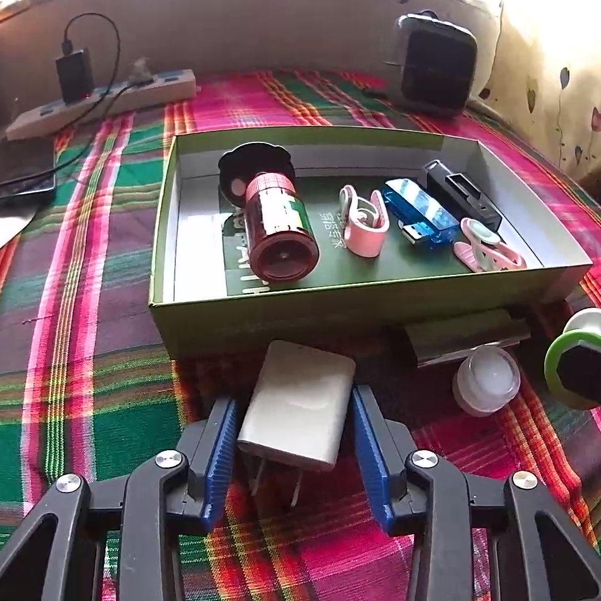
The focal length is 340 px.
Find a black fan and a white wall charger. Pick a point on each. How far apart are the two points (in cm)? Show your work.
Black fan: at (439, 66), depth ≈ 31.7 cm
White wall charger: at (300, 405), depth ≈ 10.6 cm
Gap in the image plane ≈ 37.0 cm
Depth gap = 31.7 − 10.6 = 21.1 cm
Total distance = √(gap in the image plane² + depth gap²) = √(37.0² + 21.1²) = 42.6 cm
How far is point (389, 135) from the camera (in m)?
0.223
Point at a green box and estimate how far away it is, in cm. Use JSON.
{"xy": [350, 316], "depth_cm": 13.1}
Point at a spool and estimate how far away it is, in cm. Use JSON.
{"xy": [586, 334], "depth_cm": 8.9}
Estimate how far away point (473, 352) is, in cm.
12.9
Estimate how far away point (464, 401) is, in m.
0.127
